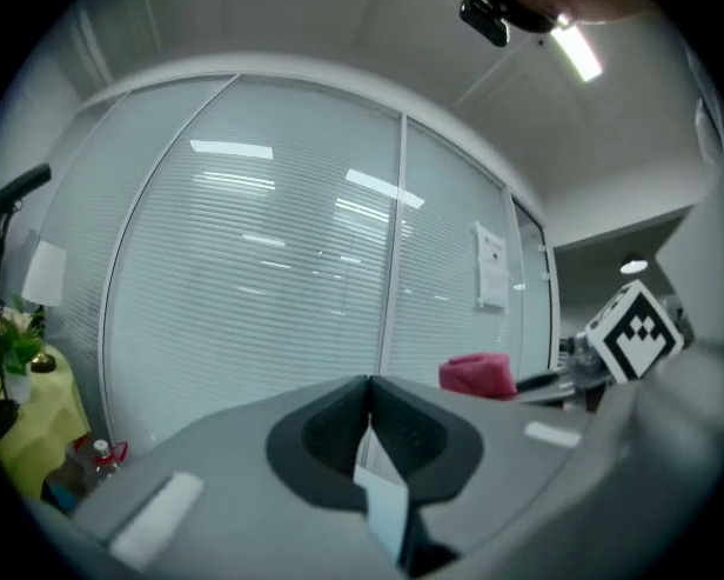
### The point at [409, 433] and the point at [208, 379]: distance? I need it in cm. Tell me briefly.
Straight line: 71.5 centimeters.

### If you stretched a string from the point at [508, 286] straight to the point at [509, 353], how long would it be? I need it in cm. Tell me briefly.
It comes to 48.4 centimeters.

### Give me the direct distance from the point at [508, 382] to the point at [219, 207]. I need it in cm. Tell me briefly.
About 87.7 centimeters, straight-line.

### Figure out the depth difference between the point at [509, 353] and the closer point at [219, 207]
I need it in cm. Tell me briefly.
Estimated 49.9 centimeters.

